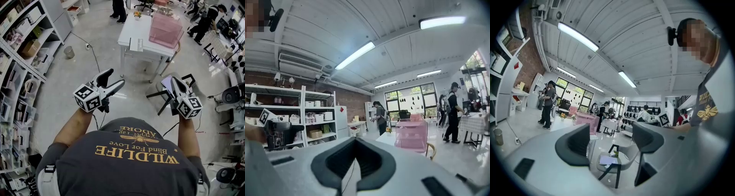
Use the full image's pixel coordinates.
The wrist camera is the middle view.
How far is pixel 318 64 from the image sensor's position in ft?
5.501

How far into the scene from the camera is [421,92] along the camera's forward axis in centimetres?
426.3

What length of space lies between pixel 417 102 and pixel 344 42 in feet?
16.994

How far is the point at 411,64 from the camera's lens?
102.92 inches

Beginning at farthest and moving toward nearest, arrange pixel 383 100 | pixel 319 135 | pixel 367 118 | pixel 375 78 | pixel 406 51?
pixel 383 100
pixel 367 118
pixel 375 78
pixel 406 51
pixel 319 135

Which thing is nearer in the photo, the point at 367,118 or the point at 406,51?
the point at 406,51

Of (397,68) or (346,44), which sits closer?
(346,44)

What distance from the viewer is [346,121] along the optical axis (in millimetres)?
2497

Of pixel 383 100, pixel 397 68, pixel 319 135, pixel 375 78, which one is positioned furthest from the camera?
pixel 383 100

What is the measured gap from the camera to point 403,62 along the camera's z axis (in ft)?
8.303

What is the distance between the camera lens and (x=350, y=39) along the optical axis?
1413 mm

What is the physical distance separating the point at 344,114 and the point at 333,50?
216.8 centimetres

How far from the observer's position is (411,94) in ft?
15.147

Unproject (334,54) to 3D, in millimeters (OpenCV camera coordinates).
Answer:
(-923, -1304, 1740)

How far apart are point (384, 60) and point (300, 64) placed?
8.761 ft

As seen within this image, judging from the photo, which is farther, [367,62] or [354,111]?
[354,111]

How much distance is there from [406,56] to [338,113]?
310.2 cm

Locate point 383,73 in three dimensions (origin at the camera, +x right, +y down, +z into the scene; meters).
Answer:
(0.756, -1.169, 3.311)

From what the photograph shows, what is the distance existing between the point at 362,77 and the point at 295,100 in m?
2.950

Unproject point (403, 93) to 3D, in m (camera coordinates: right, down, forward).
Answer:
(2.616, -0.310, 4.923)

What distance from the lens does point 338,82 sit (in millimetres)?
2802

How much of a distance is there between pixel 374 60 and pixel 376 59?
2.58 inches

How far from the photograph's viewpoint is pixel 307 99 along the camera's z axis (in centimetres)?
190.0
